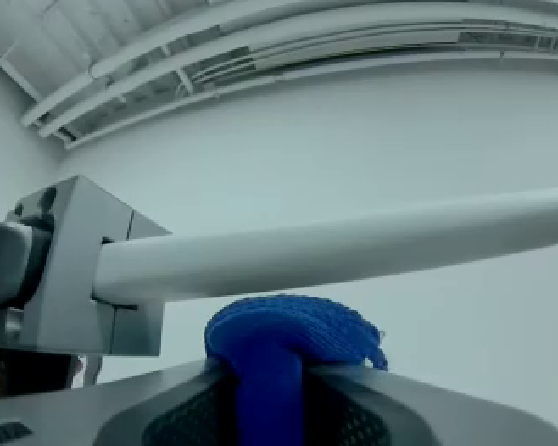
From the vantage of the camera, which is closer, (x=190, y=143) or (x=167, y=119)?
(x=190, y=143)

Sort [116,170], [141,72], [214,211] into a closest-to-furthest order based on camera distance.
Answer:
[214,211], [141,72], [116,170]

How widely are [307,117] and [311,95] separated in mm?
186

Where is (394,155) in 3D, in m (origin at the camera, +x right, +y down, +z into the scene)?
(0.504, -0.300, 1.055)

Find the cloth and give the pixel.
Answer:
(263,384)

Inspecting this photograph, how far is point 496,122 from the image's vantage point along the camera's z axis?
99.8 cm

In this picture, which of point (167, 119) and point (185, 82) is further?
point (167, 119)

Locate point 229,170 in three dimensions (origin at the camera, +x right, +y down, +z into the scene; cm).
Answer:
(-24.6, -26.4, 125.9)

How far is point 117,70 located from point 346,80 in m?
1.489

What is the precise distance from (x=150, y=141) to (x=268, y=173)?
966 mm

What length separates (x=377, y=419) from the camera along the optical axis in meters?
0.057

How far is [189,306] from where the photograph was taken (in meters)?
0.974

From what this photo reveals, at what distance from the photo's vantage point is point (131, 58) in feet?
4.038

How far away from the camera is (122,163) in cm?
157.0

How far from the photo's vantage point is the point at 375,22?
116.0 cm

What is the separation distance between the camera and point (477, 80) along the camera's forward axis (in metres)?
1.142

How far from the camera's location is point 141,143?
1.608m

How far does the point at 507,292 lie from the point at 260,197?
1.032 meters
